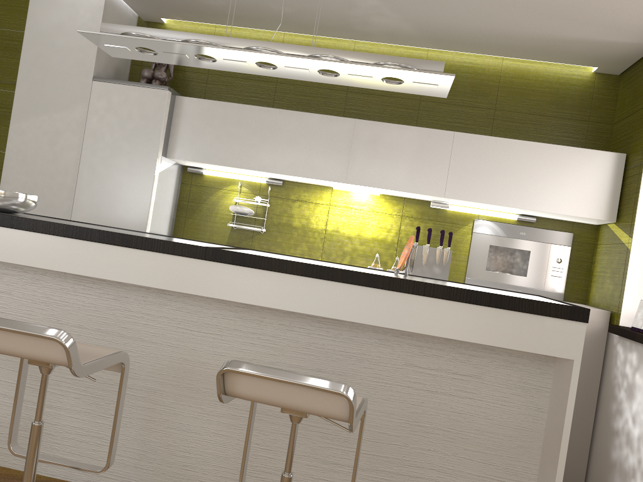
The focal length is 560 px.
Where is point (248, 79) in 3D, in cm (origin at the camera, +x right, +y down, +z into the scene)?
(-54, -119, 408)

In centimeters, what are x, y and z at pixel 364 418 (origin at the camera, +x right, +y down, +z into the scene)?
(14, 59, 186)

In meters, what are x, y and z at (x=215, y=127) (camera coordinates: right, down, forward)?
(-0.71, -0.77, 3.76)

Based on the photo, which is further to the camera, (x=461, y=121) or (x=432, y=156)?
(x=461, y=121)

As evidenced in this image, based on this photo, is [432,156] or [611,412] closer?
[611,412]

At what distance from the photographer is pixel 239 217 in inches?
160

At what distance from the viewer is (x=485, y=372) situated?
2.28 metres

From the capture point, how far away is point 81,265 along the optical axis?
2.28 m

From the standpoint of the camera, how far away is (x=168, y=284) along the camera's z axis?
2.23 metres

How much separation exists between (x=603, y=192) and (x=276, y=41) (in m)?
2.46

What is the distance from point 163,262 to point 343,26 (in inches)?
88.0

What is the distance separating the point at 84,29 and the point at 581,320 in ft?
11.5

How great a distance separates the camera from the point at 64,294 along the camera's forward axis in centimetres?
250

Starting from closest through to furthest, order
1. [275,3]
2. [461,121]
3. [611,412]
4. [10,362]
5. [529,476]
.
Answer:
[529,476] → [10,362] → [611,412] → [275,3] → [461,121]

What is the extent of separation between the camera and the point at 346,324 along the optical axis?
2.35 meters

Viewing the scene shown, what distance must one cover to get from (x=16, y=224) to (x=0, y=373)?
73 cm

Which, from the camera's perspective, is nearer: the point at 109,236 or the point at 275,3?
the point at 109,236

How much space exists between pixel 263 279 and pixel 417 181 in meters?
1.73

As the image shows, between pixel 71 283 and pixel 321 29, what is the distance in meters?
2.38

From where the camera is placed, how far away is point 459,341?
2.30 metres

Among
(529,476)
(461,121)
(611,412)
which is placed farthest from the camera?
(461,121)

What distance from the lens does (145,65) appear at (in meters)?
4.17

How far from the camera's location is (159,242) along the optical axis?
7.33 feet
